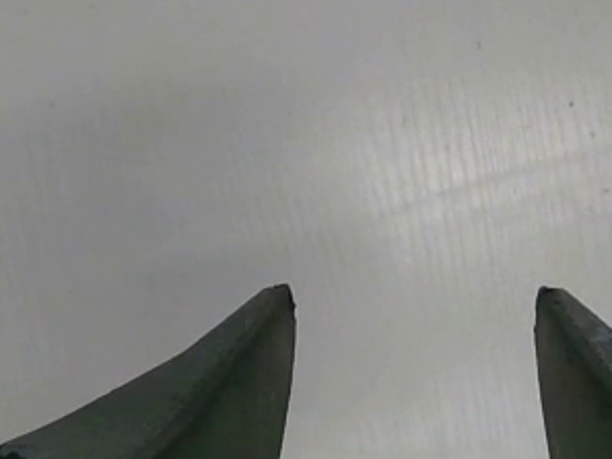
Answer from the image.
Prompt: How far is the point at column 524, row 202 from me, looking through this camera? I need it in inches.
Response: 11.6

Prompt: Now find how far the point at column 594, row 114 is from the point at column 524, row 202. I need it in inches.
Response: 1.7

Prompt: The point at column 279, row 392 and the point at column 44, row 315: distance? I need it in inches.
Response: 7.1

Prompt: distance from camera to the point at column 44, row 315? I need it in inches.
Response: 11.7

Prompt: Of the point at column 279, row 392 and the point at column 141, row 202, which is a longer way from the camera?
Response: point at column 141, row 202

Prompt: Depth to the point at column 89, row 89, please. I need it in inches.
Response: 11.5

